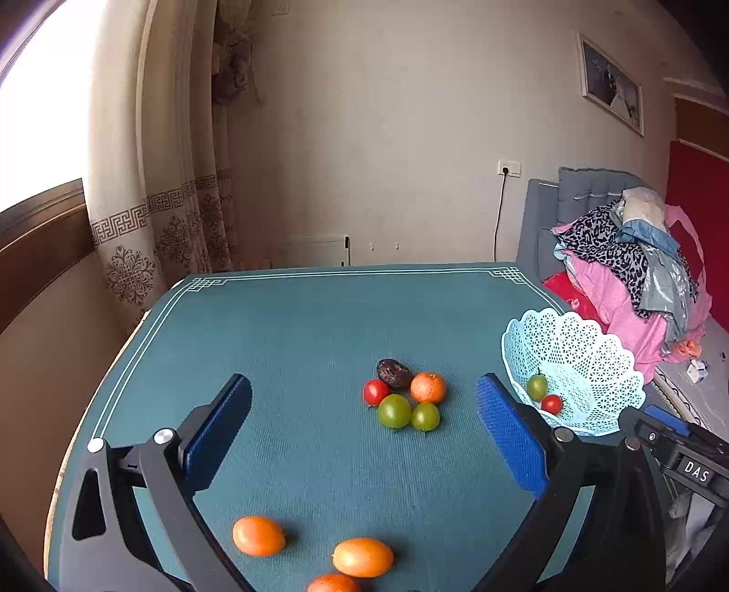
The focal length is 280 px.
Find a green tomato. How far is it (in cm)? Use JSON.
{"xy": [393, 412], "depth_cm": 25.7}
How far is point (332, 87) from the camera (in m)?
1.080
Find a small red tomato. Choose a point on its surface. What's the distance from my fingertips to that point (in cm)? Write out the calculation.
Where the fingertips would meet: at (360, 372), depth ≈ 13.1 cm
Small red tomato: at (376, 391), depth ≈ 28.5 cm
Forward = object depth - fingertip depth = 28.5 - 13.1 = 15.4 cm
Right of the fingertips ≈ 1.6 cm
Down from the fingertips ≈ 6.2 cm
Distance = √(forward² + right² + down²) = √(15.4² + 1.6² + 6.2²) = 16.7 cm
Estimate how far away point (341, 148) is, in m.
1.255
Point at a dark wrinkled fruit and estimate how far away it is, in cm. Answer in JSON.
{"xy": [396, 375], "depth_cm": 30.3}
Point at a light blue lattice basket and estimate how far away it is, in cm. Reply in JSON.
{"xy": [586, 366], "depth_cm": 30.4}
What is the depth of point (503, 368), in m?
0.336
